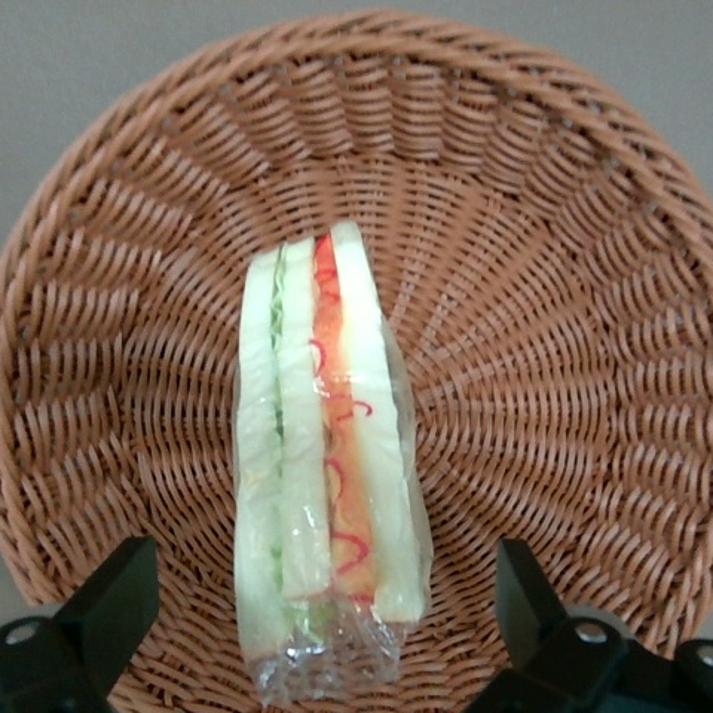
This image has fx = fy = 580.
Which way and how far, horizontally and vertically, to line the fingers up with the basket at [566, 293]? A rough figure will do.
It needs 10cm right and 7cm up.
how far is the basket at [566, 293] in front of gripper along the direction its pointing
A rough figure will do.
10cm or so.
